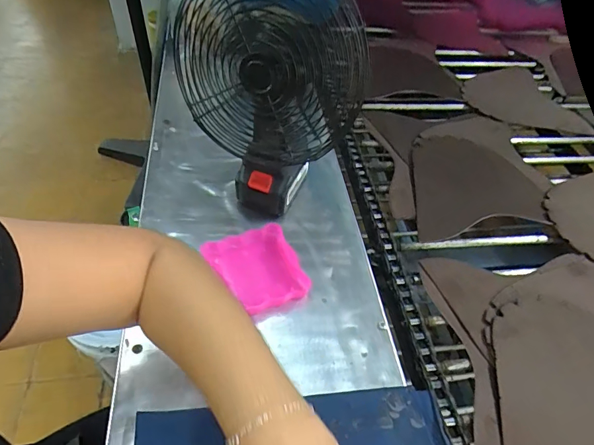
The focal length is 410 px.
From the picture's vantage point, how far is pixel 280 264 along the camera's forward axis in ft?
1.671

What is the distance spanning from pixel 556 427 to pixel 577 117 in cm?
69.4

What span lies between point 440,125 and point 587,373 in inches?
17.78

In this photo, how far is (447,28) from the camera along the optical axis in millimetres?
1224

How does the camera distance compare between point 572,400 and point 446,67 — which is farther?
point 446,67

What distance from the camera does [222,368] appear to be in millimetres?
268

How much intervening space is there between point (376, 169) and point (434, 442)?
1.361 feet

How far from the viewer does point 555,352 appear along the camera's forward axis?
0.486m

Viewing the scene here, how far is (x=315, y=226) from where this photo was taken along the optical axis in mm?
563

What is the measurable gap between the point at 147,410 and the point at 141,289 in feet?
0.556

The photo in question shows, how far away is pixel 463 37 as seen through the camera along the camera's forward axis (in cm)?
122.5

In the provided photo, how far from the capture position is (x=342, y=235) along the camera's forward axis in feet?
1.829

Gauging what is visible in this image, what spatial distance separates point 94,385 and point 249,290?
0.890 metres

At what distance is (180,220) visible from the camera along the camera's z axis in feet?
1.825

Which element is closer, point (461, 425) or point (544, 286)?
point (461, 425)

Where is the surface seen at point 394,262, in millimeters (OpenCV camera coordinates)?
(133, 55, 564)

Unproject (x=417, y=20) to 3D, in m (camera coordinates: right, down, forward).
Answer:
(0.357, -0.597, 1.216)

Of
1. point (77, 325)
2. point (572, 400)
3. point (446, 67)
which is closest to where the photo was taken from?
point (77, 325)

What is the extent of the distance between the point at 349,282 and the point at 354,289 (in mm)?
12

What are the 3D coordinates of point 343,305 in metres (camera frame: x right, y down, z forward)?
(0.056, 0.100, 0.494)

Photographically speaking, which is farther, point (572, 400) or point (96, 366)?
point (96, 366)

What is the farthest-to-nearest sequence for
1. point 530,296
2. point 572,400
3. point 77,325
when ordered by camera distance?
point 530,296 → point 572,400 → point 77,325

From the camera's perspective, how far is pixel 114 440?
1.238 ft
